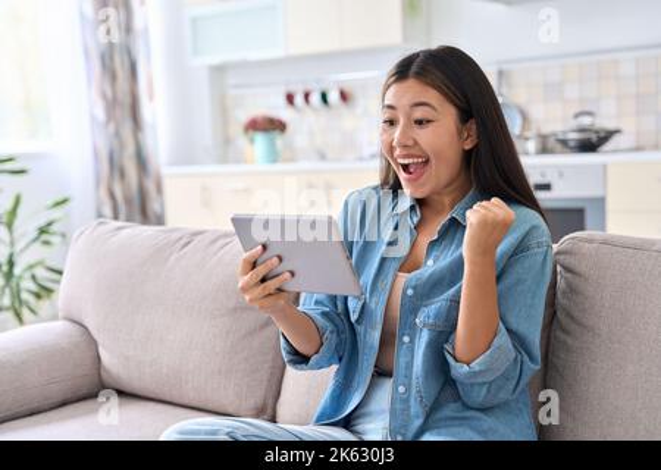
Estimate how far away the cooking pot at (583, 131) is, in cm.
367.6
